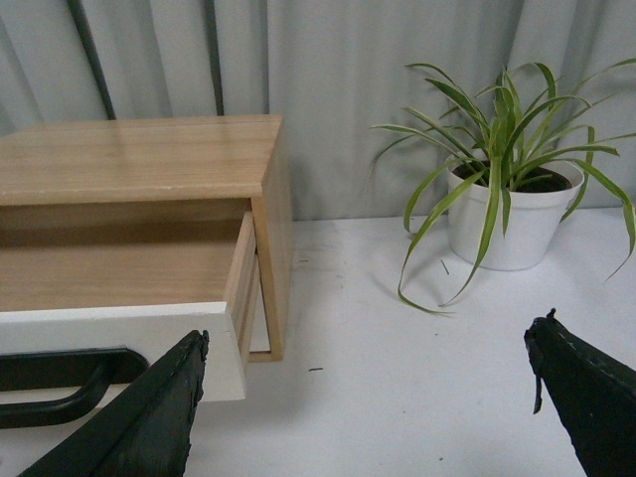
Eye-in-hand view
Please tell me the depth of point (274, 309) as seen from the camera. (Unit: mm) 396 mm
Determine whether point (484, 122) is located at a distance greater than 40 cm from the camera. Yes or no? yes
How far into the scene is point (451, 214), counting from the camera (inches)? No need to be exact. 23 in
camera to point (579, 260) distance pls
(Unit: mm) 590 mm
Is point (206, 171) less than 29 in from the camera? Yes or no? yes
